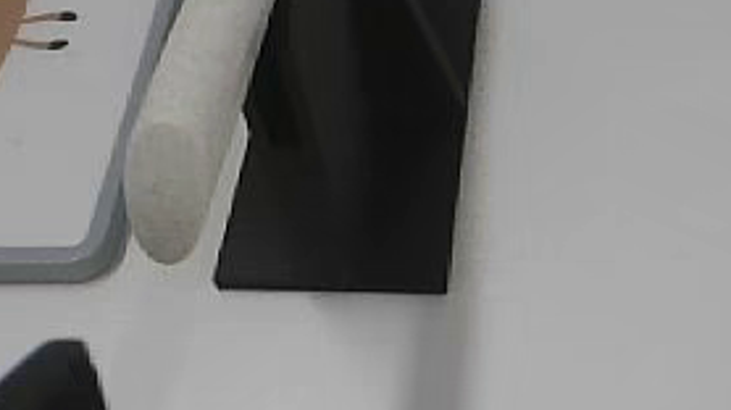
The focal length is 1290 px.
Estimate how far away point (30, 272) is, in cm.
43.1
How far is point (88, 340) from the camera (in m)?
0.42
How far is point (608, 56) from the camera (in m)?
0.47
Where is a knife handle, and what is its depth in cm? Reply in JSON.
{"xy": [180, 137], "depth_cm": 26.9}
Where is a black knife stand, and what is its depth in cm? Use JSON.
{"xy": [345, 203], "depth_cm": 40.4}
